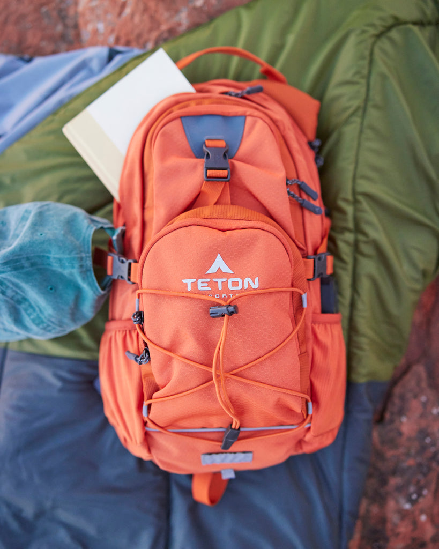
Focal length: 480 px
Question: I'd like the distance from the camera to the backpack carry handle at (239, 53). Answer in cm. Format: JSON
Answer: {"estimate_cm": 63.3}

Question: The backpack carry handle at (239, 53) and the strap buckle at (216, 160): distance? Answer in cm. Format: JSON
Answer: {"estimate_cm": 18.7}

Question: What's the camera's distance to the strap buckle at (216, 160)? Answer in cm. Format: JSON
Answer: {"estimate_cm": 54.6}

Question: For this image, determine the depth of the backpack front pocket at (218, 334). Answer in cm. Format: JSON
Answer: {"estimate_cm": 52.3}

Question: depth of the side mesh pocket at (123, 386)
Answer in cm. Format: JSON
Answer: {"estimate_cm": 58.7}

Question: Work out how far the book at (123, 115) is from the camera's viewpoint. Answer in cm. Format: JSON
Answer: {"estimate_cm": 62.9}

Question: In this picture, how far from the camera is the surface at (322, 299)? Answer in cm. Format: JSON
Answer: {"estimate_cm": 61.6}

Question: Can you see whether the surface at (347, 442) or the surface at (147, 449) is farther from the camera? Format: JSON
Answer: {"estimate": "surface at (347, 442)"}

